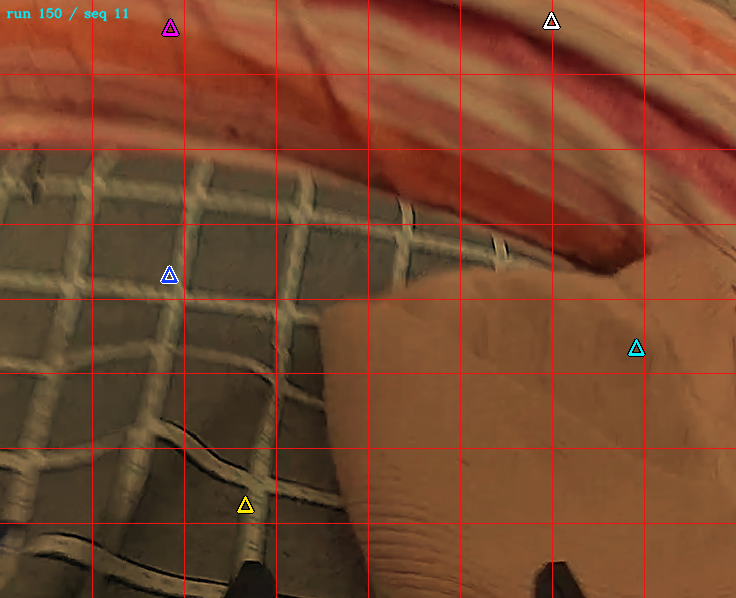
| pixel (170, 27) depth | 24.7 centimetres |
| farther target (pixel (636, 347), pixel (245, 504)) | pixel (636, 347) |
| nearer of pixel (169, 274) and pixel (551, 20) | pixel (169, 274) |
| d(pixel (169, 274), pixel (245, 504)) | 9.4 centimetres |
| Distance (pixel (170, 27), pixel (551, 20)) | 19.1 centimetres |
